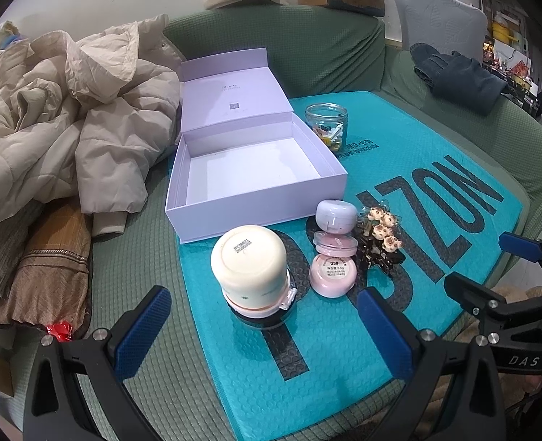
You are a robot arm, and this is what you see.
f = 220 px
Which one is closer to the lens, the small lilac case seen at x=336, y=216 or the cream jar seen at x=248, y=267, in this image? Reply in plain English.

The cream jar sits closer.

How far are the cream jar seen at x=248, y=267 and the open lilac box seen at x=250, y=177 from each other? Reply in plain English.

My estimate is 9.3 inches.

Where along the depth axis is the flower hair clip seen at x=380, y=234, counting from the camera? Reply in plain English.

It's 8.7 inches away.

